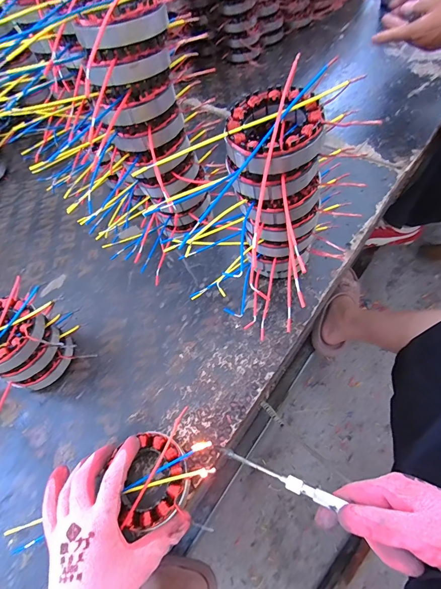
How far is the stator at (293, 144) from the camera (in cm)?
29.0
